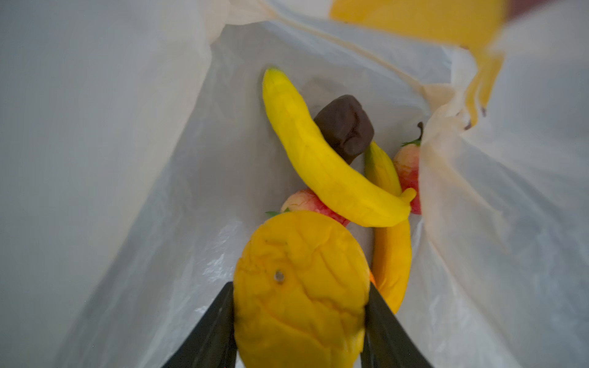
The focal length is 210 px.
I need to know: is point (58, 36) nearer the camera than point (306, 292) is? Write 1 for yes and 0 for no. -> 0
Say whether point (398, 255) is located less than 7.8 cm from the camera that shot this. Write 1 for yes and 0 for no. -> 0
What depth would a depth sensor at the camera report for point (91, 228)? Round it. -> about 16 cm
Camera distance of point (333, 285)? Round it. -> about 7 cm
Calculate the distance from point (333, 285) to point (415, 347). Round it. -> about 3 cm
